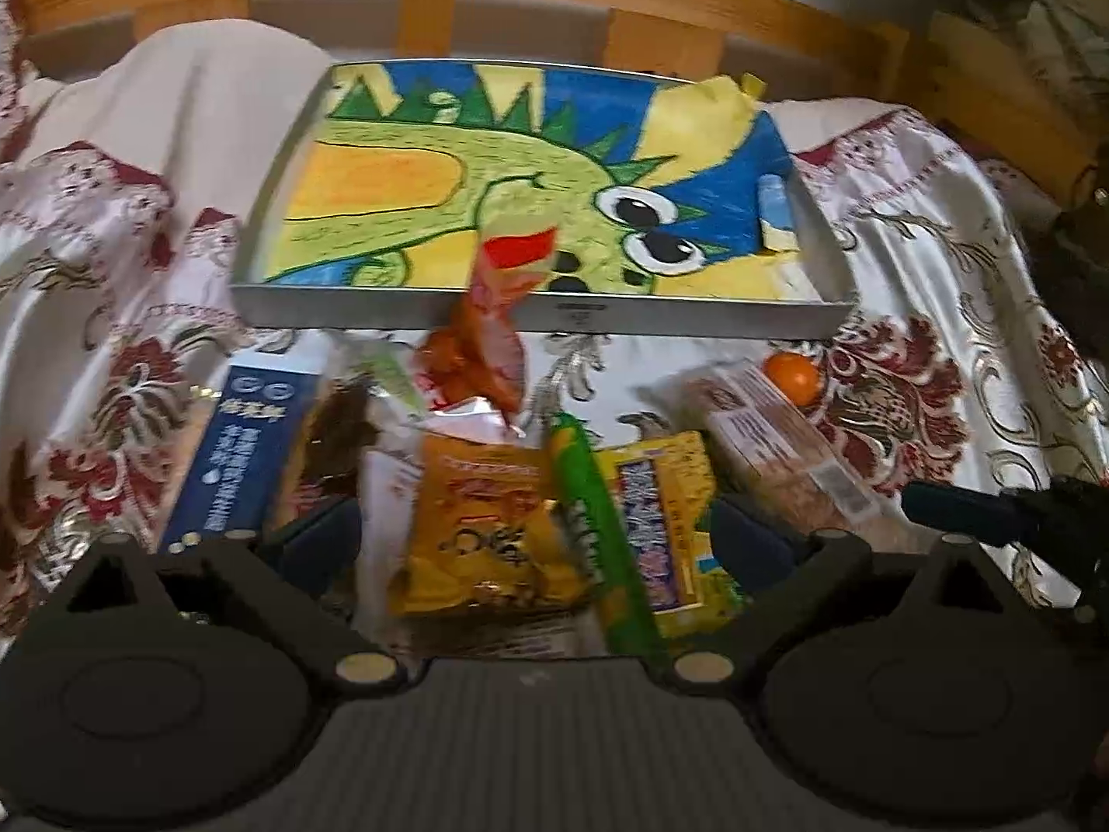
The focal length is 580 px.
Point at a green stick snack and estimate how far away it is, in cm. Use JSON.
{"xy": [624, 612], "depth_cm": 16.9}
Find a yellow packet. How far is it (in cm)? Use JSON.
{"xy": [486, 542], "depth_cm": 19.4}
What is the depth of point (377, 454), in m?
0.215
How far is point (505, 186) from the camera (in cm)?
37.7
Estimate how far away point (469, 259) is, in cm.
33.3
